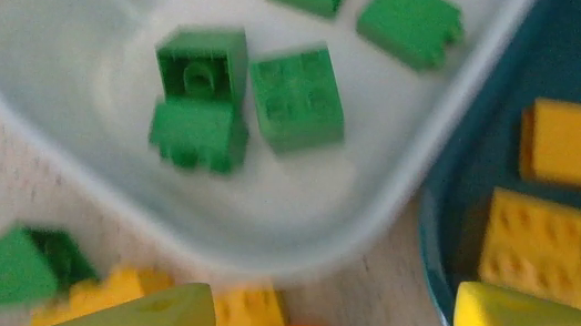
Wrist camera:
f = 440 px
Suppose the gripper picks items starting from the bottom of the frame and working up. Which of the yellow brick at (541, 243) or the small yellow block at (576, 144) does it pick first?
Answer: The yellow brick.
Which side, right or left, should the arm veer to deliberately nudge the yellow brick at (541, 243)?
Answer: Right.
